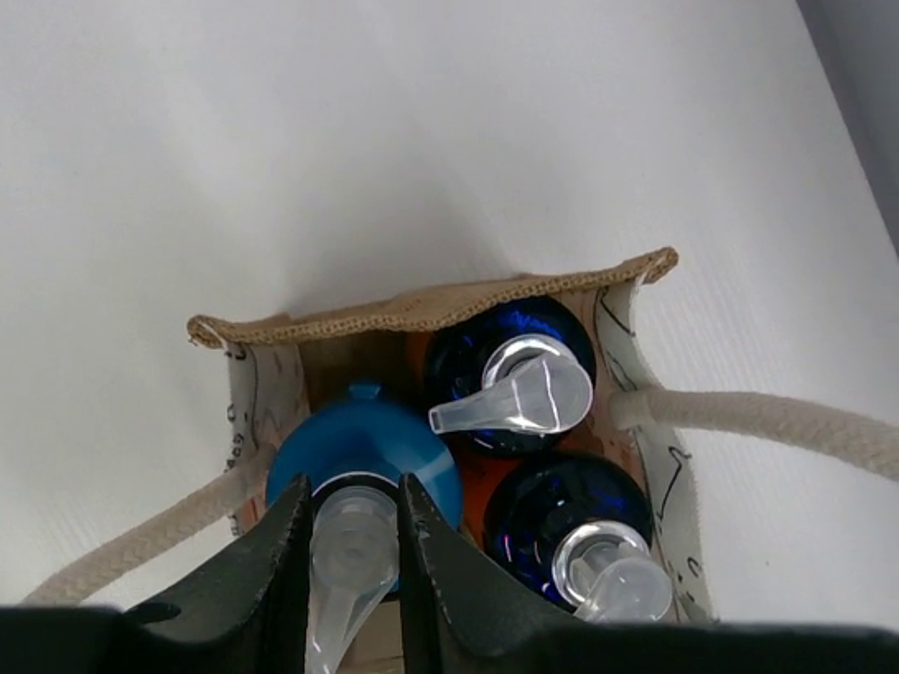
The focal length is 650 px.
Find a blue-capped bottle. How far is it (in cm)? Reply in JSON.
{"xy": [506, 374], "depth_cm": 17.7}
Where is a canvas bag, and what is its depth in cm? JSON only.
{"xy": [644, 416], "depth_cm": 19.0}
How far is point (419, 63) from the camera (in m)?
0.323
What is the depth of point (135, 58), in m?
0.323
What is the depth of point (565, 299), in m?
0.211
